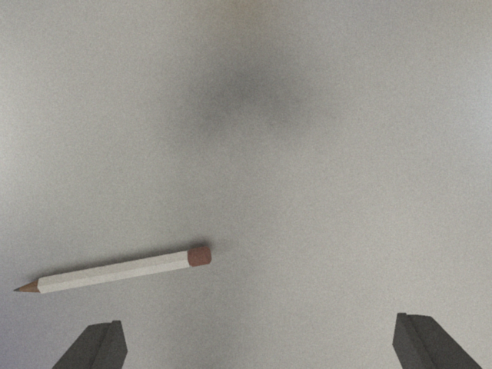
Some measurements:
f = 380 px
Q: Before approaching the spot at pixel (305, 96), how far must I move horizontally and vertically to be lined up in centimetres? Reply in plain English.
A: 1.9 cm right and 4.2 cm up.
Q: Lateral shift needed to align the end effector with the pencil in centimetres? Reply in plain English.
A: Around 5.9 cm left.
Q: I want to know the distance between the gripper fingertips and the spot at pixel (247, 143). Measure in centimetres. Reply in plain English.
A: roughly 7.8 cm
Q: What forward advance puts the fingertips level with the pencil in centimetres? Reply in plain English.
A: Roughly 6.8 cm ahead of the tips.
